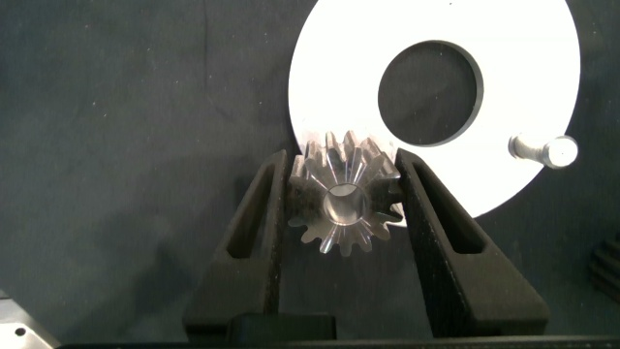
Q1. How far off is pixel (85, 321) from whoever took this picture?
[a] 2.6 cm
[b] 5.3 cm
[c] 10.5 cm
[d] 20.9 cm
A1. [d] 20.9 cm

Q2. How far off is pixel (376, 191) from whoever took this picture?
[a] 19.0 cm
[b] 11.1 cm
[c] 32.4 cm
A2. [b] 11.1 cm

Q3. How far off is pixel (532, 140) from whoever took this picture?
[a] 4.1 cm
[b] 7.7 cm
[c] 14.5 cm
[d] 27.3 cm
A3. [c] 14.5 cm

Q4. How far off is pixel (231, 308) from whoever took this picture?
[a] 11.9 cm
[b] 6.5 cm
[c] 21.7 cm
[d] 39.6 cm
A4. [b] 6.5 cm

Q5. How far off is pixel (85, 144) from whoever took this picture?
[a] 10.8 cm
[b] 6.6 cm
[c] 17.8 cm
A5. [c] 17.8 cm

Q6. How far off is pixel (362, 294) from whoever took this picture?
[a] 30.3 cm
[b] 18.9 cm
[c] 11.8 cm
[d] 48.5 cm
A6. [b] 18.9 cm

